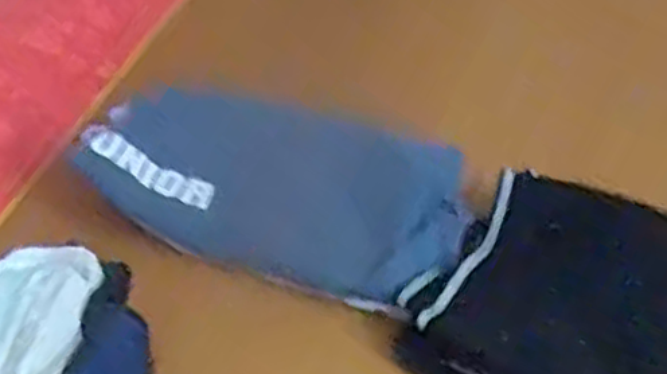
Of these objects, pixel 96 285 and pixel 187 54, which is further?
pixel 187 54

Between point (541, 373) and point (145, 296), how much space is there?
412 millimetres

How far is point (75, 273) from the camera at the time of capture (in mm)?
898

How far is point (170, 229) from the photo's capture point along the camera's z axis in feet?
3.128

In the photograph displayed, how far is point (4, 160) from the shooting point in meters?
1.010

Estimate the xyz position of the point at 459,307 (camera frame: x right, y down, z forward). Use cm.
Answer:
(12.1, 11.6, 85.6)

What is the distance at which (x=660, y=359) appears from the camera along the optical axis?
796 mm

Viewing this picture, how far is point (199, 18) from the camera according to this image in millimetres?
1181

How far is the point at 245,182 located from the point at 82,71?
26.9 centimetres

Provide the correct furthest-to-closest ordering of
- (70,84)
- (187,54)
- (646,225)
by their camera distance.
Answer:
(187,54), (70,84), (646,225)

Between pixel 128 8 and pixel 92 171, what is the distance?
0.966 ft

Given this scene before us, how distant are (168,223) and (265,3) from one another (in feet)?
1.345

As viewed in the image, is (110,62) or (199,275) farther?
(110,62)

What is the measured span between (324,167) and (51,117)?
340mm

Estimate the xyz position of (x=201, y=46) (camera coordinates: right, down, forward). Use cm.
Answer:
(-17.3, -18.3, 117.3)

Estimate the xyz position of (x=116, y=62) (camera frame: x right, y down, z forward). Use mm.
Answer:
(-265, -152, 1101)

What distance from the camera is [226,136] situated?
3.151 ft

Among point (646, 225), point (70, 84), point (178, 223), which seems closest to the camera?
point (646, 225)

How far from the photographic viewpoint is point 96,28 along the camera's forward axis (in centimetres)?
109.7

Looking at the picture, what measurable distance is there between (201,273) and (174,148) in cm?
13.8

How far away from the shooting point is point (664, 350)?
0.799 m

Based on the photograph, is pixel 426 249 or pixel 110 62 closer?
pixel 426 249

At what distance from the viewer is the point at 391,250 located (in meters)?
0.881
